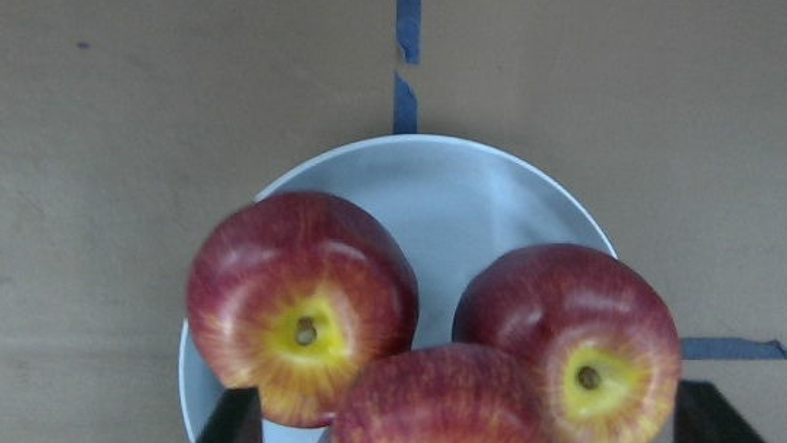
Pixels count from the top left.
[INFO] fingertip move to the darker red apple at [437, 424] (cm; use signs: + is right and down and forward): (-0.7, 0.5, 0.0)
